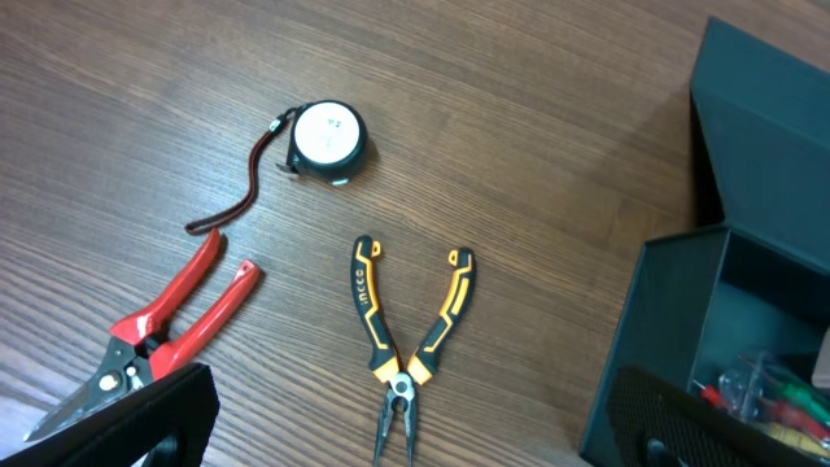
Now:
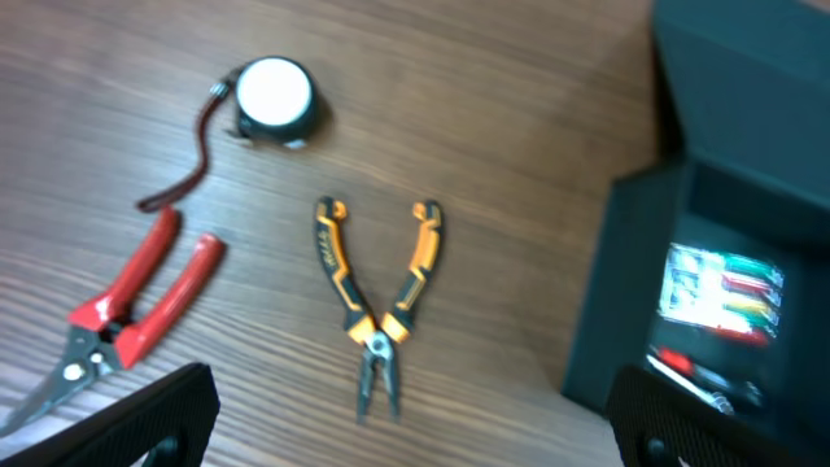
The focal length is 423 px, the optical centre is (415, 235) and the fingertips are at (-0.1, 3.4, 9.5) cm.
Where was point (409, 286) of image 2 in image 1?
[437, 331]
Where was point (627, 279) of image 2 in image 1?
[658, 342]
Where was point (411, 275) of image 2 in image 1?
[440, 320]
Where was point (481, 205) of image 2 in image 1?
[513, 256]
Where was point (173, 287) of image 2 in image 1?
[210, 309]
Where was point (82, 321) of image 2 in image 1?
[122, 333]
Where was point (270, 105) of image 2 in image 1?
[322, 145]
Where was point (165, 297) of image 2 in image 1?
[201, 318]
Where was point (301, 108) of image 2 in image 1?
[350, 150]
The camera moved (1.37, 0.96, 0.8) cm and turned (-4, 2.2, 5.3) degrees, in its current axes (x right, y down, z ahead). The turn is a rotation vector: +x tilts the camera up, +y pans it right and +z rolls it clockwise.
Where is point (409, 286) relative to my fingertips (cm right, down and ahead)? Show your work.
Same point in image 1: (437, 331)
Lens distortion: small
Without the rotation = (437, 331) rotated by (4, -2.2, -5.3) degrees = (428, 299)
Parallax in x = 428 − 409 = 19 px
Pixels from centre = 428 − 415 = 13 px
Depth = (focal length × move right − pixels from centre × move ahead) / parallax = (423 × 1.37 − 13 × 0.8) / 19 = (579.51 − 10.4) / 19 = 569.11 / 19 = 30.0 cm
Right of the camera = (x − centre x) × depth / focal length = (409 − 415) × 30.0 / 423 = -0.4 cm
Down from the camera = (y − centre y) × depth / focal length = (286 − 235) × 30.0 / 423 = 3.6 cm
Offset = (right, down, depth) − fingertips = (-0.4, 3.6, 30.0) − (-0.1, 3.4, 9.5) = (-0.3, 0.2, 20.5) cm
Is that point where the fingertips would close? no
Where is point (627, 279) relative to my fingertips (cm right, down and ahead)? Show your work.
Same point in image 1: (658, 342)
Lens distortion: small, but the shift is too small to rely on once the turn is undone
Depth by eye ≈ 29.3 cm
Right of the camera = (x − centre x) × depth / focal length = (627 − 415) × 29.3 / 423 = 14.7 cm
Down from the camera = (y − centre y) × depth / focal length = (279 − 235) × 29.3 / 423 = 3.0 cm
Offset = (right, down, depth) − fingertips = (14.7, 3.0, 29.3) − (-0.1, 3.4, 9.5) = (14.8, -0.4, 19.8) cm
Is that point where the fingertips would close? no
